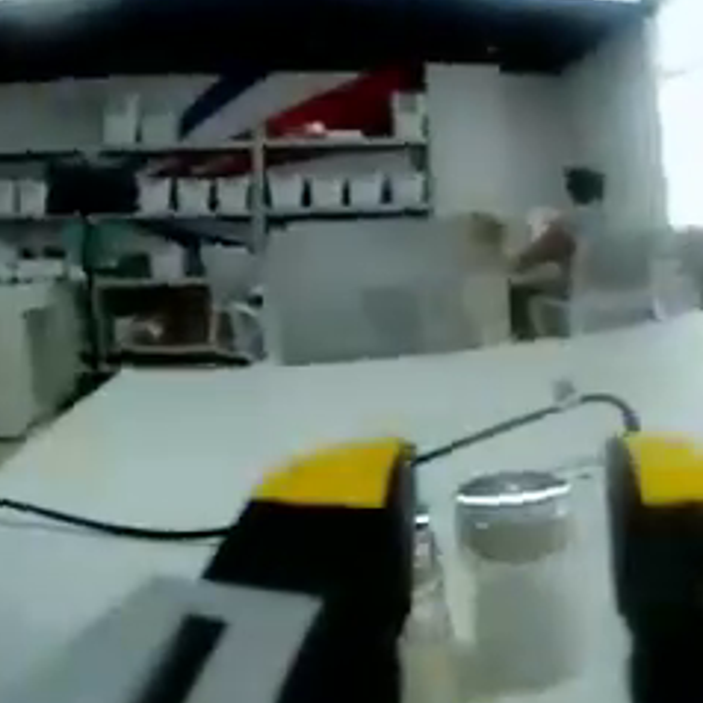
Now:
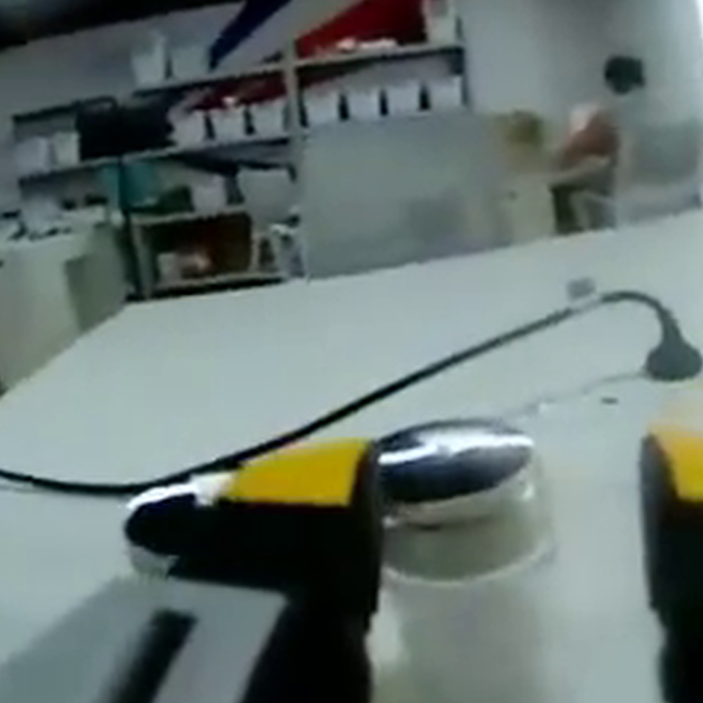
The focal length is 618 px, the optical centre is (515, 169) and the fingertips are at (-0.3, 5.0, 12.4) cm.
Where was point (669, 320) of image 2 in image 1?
[633, 420]
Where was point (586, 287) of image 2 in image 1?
[568, 389]
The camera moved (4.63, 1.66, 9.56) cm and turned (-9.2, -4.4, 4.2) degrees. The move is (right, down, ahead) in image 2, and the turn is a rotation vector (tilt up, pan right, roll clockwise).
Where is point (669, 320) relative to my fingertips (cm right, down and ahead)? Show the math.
In image 1: (633, 420)
Lens distortion: too large to triangulate
Depth by eye ≈ 36.1 cm
Right of the camera ≈ 9.4 cm
Down from the camera ≈ 9.2 cm
From the fingertips = (right, down, depth) - fingertips = (9.4, 9.2, 36.1) - (-0.3, 5.0, 12.4) = (9.7, 4.2, 23.7) cm
Would the fingertips close on that exact spot? no
